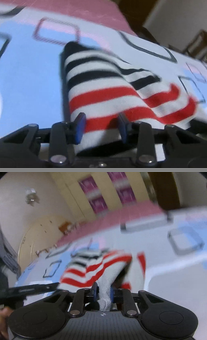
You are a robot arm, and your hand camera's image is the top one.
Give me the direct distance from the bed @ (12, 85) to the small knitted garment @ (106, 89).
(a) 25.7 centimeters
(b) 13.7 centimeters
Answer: b
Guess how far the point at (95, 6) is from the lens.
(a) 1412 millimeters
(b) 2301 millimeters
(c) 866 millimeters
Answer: a
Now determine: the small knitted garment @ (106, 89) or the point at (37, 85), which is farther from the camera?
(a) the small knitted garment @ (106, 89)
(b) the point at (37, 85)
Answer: b
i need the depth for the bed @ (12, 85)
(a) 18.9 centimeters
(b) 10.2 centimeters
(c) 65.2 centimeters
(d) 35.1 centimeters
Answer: a
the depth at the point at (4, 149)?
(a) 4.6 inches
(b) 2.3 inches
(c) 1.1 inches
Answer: b
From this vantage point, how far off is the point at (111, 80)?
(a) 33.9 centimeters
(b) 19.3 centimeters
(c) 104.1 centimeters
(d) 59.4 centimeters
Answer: b
